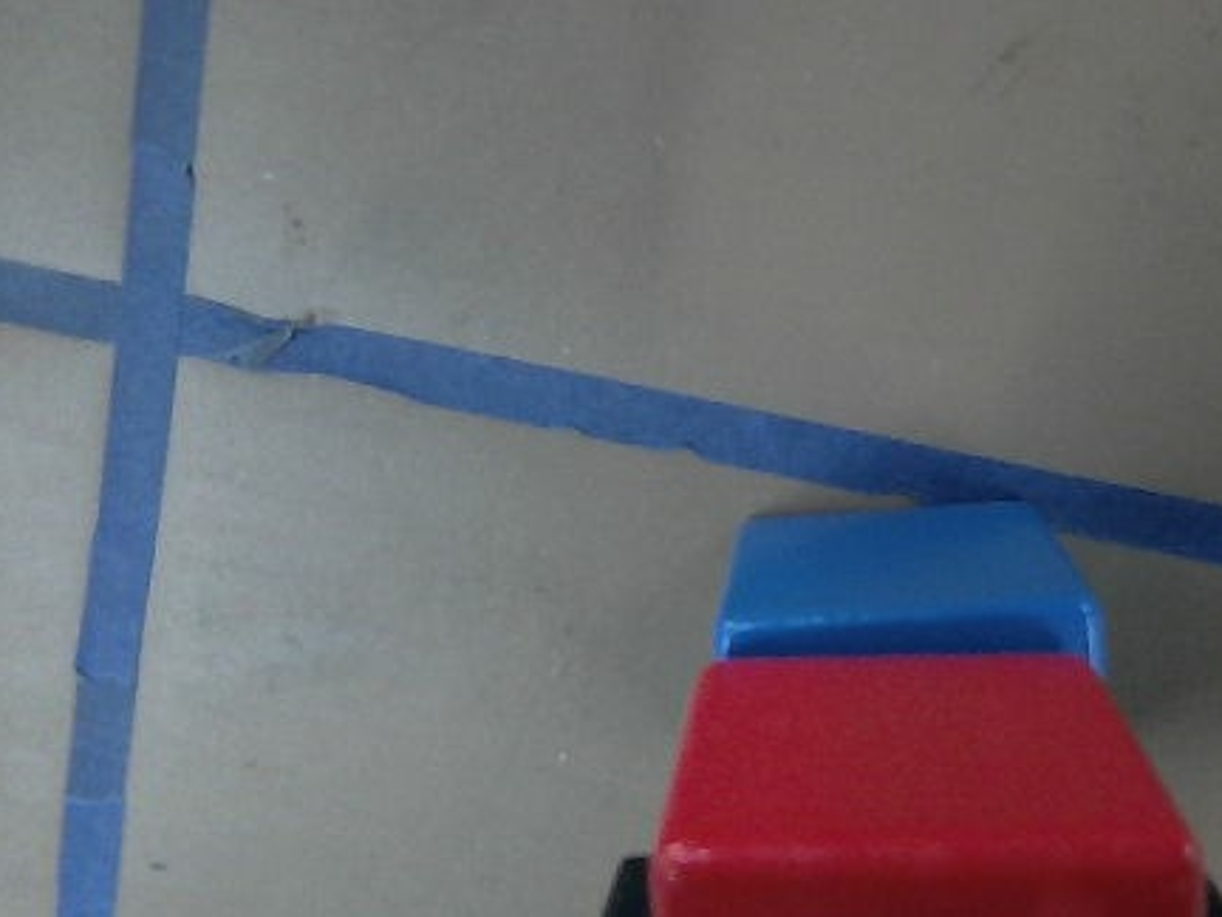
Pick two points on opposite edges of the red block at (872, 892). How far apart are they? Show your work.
Actual size: about 5.0 cm
Edge pixels: (654, 892), (1203, 892)
Size in the image = 1203 - 654 = 549 px
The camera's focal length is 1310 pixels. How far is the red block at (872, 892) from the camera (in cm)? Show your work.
Depth = focal length * actual size / size in the image = 1310 * 5.0 / 549 = 11.9 cm
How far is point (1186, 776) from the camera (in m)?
0.224
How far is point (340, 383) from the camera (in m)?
0.210
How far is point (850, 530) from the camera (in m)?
0.203
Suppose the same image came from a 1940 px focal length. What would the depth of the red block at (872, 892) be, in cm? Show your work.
Depth = focal length * actual size / size in the image = 1940 * 5.0 / 549 = 17.7 cm
